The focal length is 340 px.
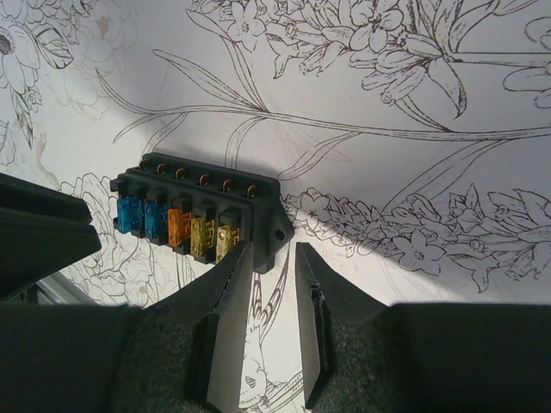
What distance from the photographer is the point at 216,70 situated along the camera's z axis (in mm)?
174

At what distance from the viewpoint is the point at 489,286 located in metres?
0.136

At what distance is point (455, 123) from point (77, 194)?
272mm

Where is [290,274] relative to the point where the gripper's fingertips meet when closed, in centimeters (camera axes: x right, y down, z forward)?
(1.2, 1.8, 3.5)

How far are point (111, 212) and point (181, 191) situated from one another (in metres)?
0.109

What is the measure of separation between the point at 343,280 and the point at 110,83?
201 millimetres

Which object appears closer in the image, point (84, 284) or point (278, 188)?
point (278, 188)

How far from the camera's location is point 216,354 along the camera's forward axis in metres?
0.067

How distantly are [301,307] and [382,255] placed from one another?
56mm

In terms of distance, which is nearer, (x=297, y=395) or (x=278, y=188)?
(x=278, y=188)

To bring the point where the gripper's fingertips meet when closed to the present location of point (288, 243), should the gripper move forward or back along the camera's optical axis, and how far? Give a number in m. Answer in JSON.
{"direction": "forward", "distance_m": 0.031}

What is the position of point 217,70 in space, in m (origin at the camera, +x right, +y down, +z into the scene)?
(-0.031, -0.071, 0.174)

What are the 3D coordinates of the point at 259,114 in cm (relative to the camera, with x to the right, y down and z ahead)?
(-0.9, -4.6, 16.8)

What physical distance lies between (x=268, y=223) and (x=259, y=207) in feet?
0.033

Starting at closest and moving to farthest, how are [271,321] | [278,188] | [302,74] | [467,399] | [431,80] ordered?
[467,399] < [431,80] < [302,74] < [278,188] < [271,321]

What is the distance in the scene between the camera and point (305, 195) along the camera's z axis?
0.167 meters

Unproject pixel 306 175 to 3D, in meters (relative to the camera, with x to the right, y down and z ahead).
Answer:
(0.014, -0.016, 0.164)

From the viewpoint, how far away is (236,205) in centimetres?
16.0

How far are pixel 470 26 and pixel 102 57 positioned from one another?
20.8cm

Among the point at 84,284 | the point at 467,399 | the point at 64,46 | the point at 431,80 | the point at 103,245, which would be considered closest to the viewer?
the point at 467,399

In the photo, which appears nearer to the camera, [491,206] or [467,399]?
[467,399]

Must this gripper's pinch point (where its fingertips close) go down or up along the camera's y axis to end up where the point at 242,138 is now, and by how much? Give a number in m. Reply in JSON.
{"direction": "up", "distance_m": 0.054}

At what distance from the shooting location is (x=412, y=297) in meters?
0.153

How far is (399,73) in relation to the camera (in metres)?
0.132

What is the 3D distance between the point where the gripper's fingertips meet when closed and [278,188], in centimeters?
3.7

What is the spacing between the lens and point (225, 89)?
0.175 metres

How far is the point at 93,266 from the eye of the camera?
287 mm
